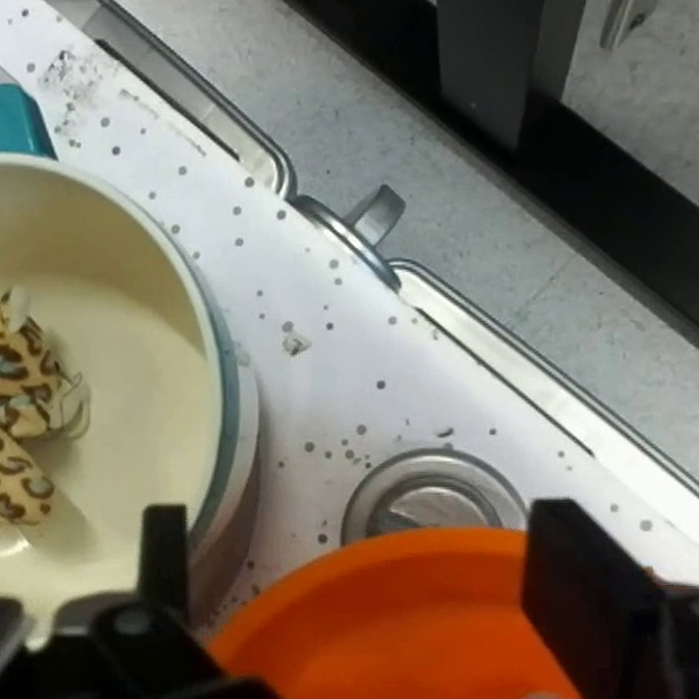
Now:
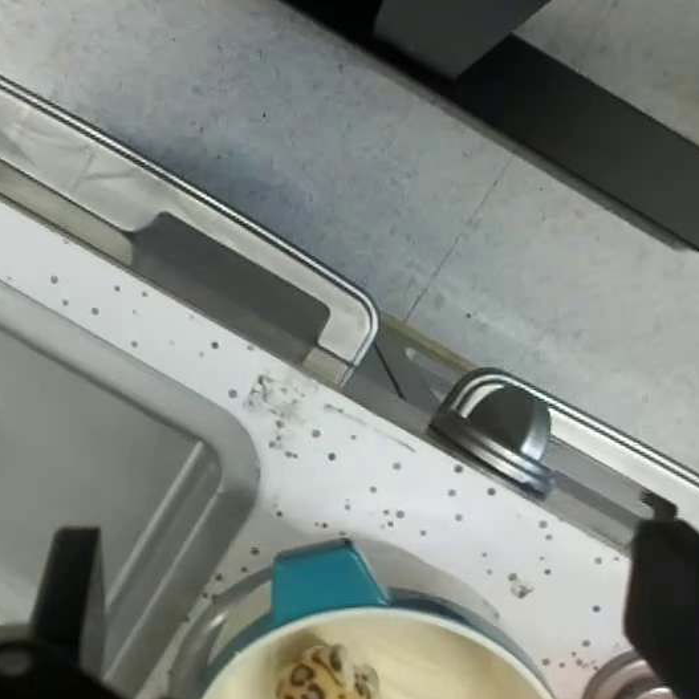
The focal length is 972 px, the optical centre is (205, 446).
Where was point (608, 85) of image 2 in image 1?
[690, 200]
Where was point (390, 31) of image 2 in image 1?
[451, 88]
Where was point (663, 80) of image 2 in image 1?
out of view
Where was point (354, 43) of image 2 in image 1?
[428, 112]
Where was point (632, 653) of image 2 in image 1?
[414, 446]
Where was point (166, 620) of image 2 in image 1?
out of view
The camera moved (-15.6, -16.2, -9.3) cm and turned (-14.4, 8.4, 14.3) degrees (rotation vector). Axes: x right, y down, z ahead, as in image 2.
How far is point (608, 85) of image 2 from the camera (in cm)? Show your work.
In image 1: (690, 200)
Lens distortion: small
With the camera's turn undone = (690, 200) rotated by (14.4, -8.4, -14.3) degrees = (459, -165)
Shift in y = -165 - 85 = -250 px
Pixels from centre = -165 - 446 = -611 px
Depth = (focal length * move down - pixels from centre * move ahead) / shift = (972 * (-16.2) - (-611) * (-9.3)) / (-250) = (-15746.4 - 5682.3) / (-250) = -21428.7 / (-250) = 85.7 cm
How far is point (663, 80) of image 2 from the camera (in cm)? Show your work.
In image 1: out of view, so can't triangulate
Depth by eye ≈ 85.1 cm
